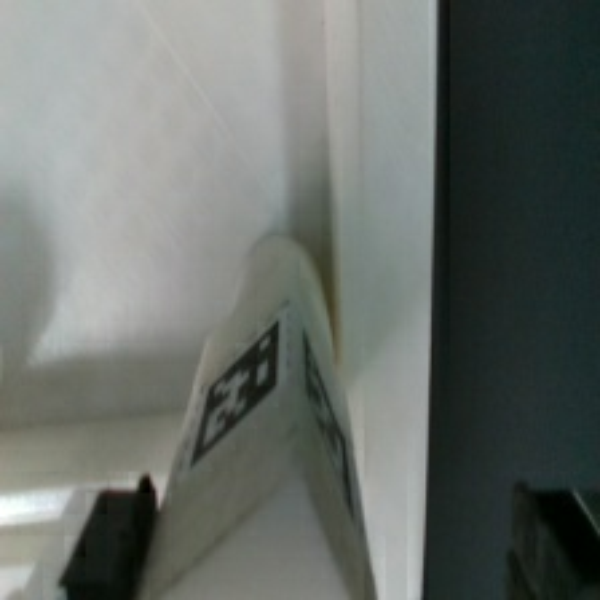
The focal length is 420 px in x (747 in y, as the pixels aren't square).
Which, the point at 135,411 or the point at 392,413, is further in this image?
the point at 135,411

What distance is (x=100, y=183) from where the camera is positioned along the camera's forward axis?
142 mm

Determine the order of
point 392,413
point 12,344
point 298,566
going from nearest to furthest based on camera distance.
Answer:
point 298,566
point 392,413
point 12,344

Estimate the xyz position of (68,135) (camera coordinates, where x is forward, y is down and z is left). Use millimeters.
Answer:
(139, -29, 77)

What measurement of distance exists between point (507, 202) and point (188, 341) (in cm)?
11.6

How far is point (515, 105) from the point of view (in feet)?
0.466

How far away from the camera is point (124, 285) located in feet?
0.487

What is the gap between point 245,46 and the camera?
13.5 centimetres

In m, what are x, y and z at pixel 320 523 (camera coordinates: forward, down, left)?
(0.064, 0.020, -0.002)

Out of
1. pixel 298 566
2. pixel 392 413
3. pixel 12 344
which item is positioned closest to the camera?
pixel 298 566

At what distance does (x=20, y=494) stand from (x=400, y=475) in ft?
0.395

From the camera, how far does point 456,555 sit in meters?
0.174

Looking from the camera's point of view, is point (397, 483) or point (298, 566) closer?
point (298, 566)

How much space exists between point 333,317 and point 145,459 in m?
0.067

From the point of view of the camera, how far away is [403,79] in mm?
112

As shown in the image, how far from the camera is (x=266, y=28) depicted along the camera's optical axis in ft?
0.441

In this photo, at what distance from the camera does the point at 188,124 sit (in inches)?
5.48

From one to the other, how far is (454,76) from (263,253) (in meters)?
0.071

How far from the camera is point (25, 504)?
13.5 cm

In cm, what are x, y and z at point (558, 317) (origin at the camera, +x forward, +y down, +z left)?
(15.6, 0.5, -9.3)

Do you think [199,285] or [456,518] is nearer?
[199,285]

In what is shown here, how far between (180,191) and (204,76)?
0.023 metres

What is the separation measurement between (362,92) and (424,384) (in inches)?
2.07
